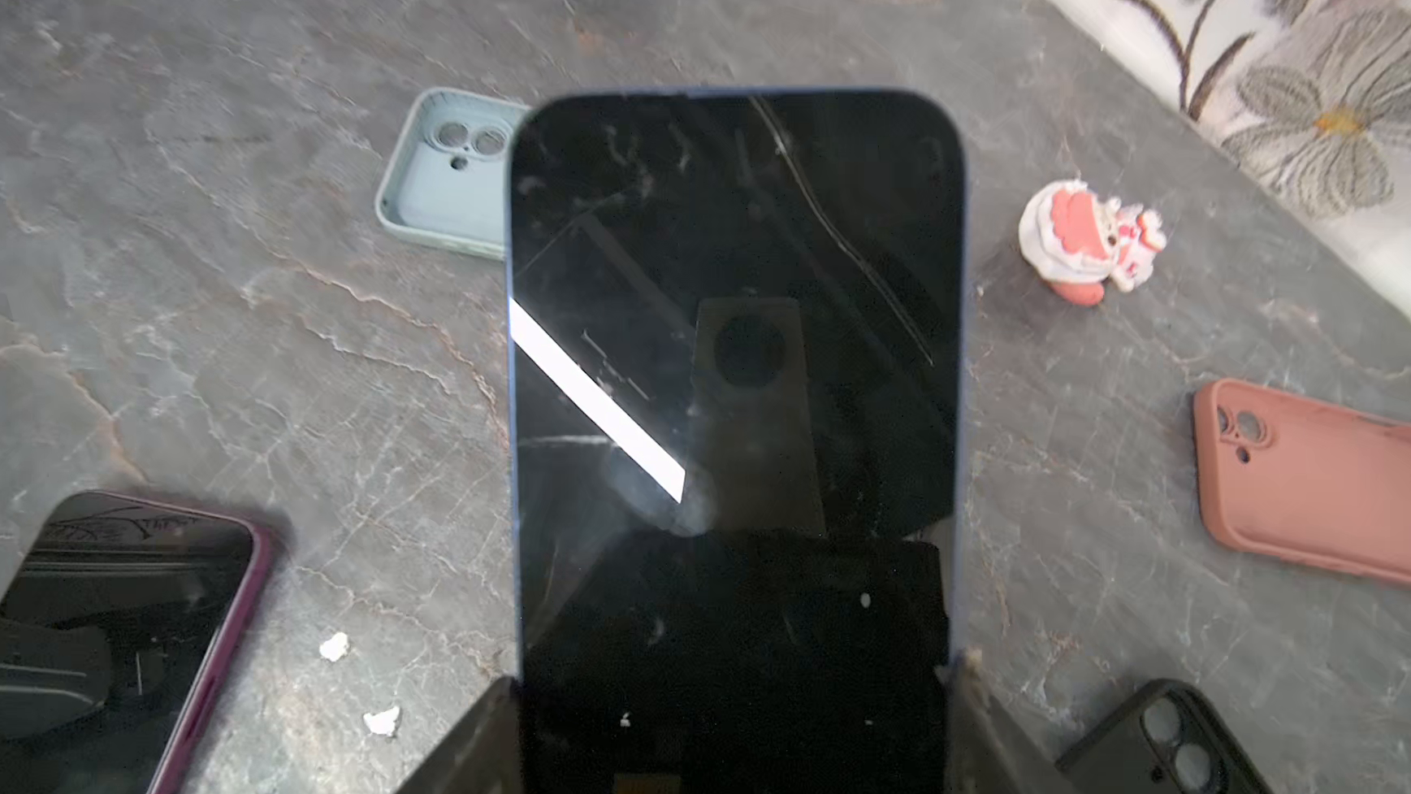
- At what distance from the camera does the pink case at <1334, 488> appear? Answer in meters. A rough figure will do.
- Approx. 0.26 meters
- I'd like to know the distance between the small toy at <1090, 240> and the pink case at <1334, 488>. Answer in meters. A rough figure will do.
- Approx. 0.16 meters
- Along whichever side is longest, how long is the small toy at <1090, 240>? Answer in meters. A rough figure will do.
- Approx. 0.07 meters
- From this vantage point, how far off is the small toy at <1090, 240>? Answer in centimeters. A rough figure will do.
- Approx. 25 centimeters
